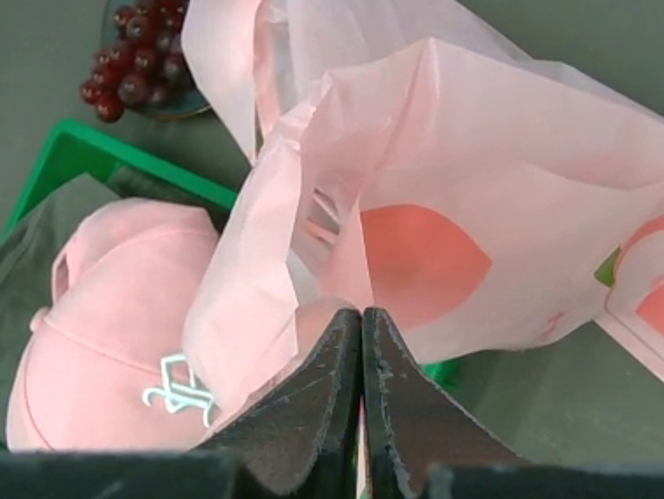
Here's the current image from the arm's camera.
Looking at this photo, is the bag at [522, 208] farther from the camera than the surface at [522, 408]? no
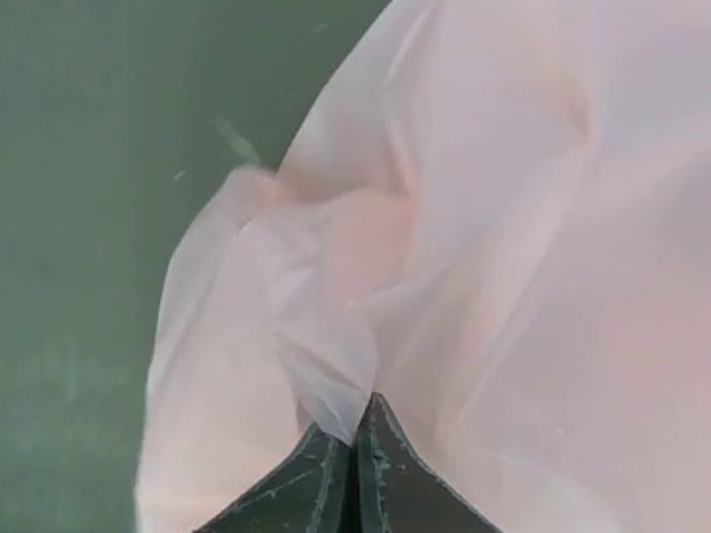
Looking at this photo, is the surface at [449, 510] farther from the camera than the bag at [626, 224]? no
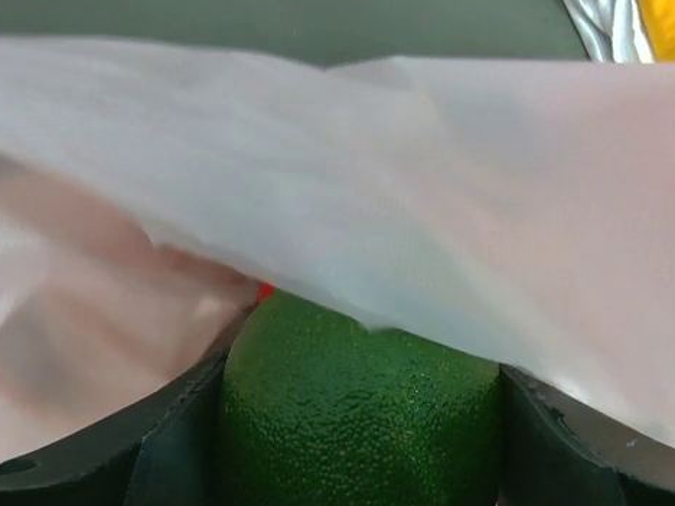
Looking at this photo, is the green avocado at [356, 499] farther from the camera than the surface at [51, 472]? yes
